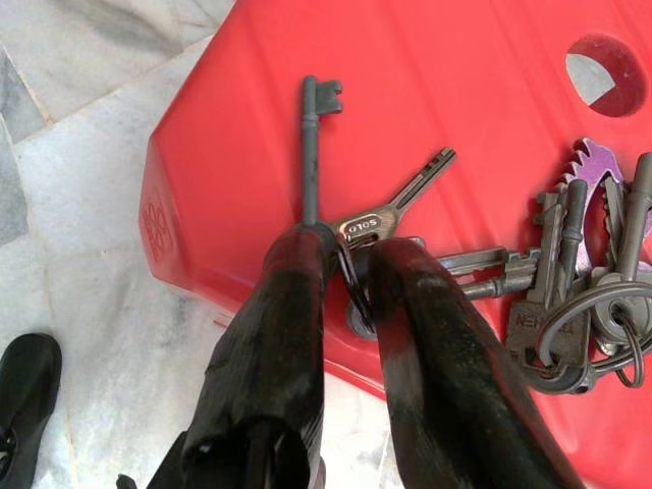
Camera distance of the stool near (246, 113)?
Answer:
~0.129 meters
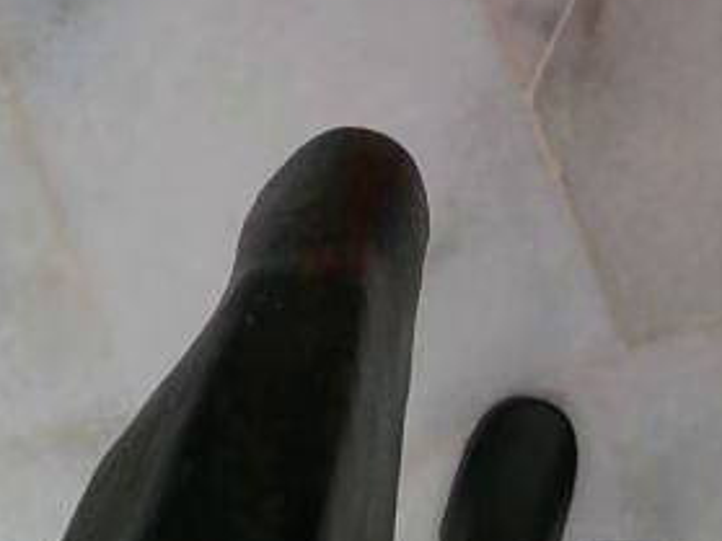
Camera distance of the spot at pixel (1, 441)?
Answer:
~0.663 meters
